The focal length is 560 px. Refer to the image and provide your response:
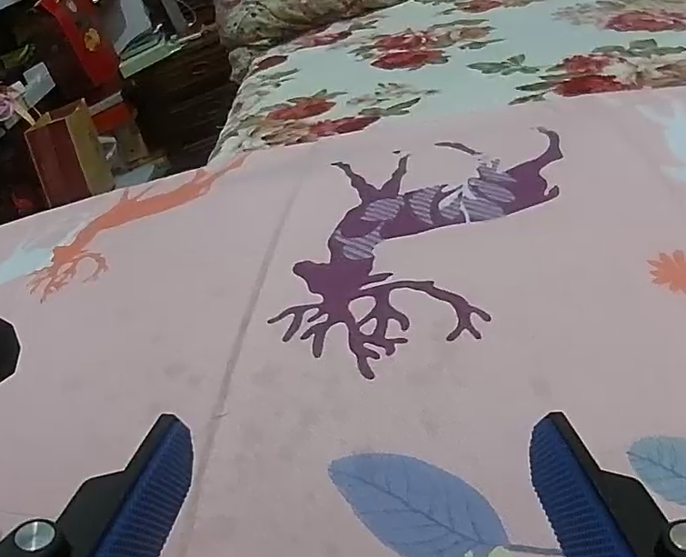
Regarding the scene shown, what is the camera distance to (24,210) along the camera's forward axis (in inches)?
59.62

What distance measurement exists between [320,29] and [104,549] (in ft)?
4.423

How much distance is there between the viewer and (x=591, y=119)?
393mm

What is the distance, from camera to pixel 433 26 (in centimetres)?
100.2

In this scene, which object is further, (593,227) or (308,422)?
(593,227)

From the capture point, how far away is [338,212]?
0.376m

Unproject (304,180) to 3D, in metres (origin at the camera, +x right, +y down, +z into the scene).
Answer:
(-0.030, -0.077, 0.434)

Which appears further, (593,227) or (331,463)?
(593,227)

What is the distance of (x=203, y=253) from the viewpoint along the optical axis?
383 mm

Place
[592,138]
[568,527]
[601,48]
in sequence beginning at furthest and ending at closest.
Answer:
[601,48], [592,138], [568,527]

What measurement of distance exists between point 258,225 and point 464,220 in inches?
5.81

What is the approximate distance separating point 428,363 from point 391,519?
0.076m

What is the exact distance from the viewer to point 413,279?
0.954 ft

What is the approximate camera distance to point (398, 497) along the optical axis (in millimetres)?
191

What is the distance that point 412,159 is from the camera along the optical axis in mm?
417

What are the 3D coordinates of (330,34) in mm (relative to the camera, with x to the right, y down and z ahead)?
(-31, -552, 1187)

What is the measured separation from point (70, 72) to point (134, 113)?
29.6cm

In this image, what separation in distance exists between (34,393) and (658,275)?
35.6 cm

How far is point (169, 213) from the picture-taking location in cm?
46.5

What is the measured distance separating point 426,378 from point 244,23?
1.266 m

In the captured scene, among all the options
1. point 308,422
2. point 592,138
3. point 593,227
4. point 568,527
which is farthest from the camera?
point 592,138

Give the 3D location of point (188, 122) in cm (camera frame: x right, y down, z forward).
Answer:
(-54.3, -54.9, 186.3)

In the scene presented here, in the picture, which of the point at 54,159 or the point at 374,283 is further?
the point at 54,159
